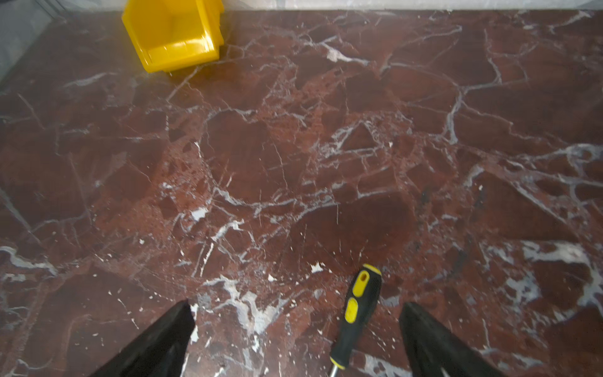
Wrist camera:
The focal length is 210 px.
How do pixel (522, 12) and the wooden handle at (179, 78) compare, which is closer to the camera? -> There isn't a wooden handle in this view.
Do you see a black-and-yellow handle anywhere? -> yep
